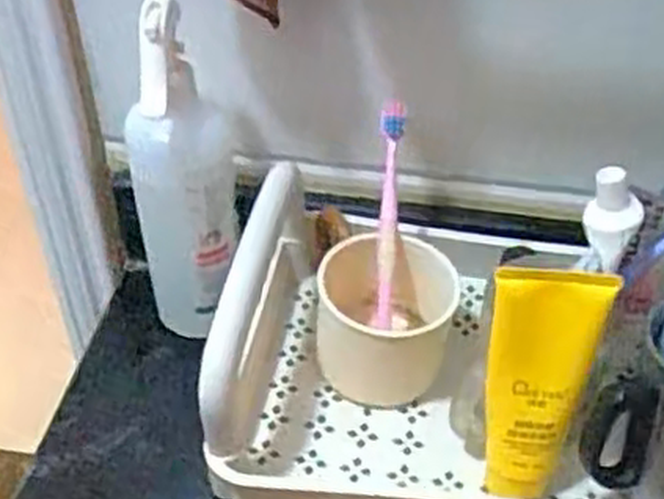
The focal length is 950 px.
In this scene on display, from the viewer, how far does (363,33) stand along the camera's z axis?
595 mm

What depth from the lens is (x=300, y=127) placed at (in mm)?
648

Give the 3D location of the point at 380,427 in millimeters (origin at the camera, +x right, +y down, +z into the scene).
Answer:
(30, 110, 576)

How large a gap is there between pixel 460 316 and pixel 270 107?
18.9cm

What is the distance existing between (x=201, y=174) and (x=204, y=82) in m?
0.08

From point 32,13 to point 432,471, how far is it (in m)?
0.37

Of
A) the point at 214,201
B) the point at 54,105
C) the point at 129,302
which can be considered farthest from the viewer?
the point at 129,302

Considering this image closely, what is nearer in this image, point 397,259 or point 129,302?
point 397,259

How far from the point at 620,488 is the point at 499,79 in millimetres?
281

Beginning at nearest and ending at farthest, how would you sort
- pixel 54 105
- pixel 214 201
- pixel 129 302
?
pixel 214 201, pixel 54 105, pixel 129 302

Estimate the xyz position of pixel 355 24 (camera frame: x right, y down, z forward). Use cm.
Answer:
(1.5, -13.7, 59.1)

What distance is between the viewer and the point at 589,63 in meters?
0.62

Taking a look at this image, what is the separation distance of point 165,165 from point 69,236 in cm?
18.6

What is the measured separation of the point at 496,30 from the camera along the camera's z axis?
0.61 meters

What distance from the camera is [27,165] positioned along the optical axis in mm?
708

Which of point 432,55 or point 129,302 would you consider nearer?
point 432,55

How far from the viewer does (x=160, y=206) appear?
0.61 m

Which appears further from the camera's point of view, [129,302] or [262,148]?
[129,302]

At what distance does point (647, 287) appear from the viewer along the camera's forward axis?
557 millimetres

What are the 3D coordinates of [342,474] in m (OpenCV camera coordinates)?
(0.006, 0.132, 0.549)

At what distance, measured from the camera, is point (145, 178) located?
598mm

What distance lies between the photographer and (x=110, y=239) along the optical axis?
72.6 cm

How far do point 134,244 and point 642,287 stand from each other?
1.222 ft
